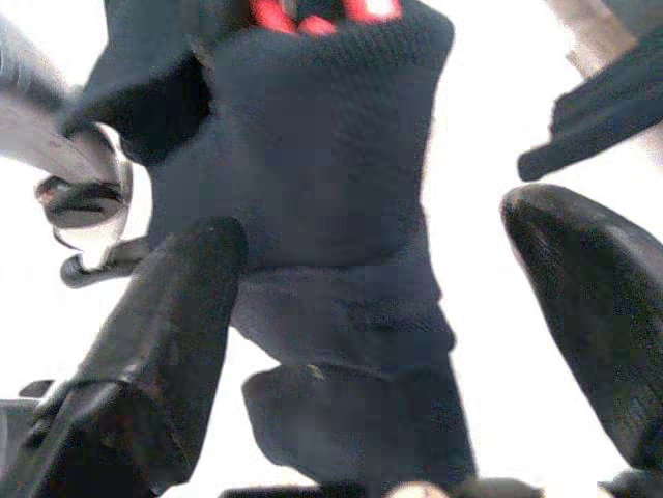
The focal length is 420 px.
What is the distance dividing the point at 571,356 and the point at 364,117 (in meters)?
0.060

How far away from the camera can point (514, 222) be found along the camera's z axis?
9.8 centimetres

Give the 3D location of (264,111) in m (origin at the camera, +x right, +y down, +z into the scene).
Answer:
(-0.013, -0.027, 0.084)

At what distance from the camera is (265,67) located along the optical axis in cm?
7.8

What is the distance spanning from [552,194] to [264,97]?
0.065 meters

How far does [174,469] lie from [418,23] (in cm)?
8.2

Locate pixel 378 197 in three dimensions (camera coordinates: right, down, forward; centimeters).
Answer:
(1.0, -1.0, 8.9)

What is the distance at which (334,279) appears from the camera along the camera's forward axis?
0.332ft

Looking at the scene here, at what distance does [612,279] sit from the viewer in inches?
2.71

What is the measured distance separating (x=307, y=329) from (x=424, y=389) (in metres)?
0.037

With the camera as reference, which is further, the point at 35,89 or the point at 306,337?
the point at 35,89

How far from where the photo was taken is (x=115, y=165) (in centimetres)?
37.4

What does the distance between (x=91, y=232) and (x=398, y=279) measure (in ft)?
1.401

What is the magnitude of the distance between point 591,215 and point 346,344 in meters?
0.068

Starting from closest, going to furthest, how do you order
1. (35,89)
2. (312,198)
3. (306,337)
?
(312,198), (306,337), (35,89)

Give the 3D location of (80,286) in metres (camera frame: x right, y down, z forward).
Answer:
(-0.366, 0.059, 0.614)

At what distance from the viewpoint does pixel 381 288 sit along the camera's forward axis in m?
0.100

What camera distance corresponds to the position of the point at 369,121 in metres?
0.077

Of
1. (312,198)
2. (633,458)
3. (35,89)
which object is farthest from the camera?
(35,89)

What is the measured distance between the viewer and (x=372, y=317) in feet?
0.351

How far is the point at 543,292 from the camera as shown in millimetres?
89

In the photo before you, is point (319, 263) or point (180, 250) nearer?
point (180, 250)
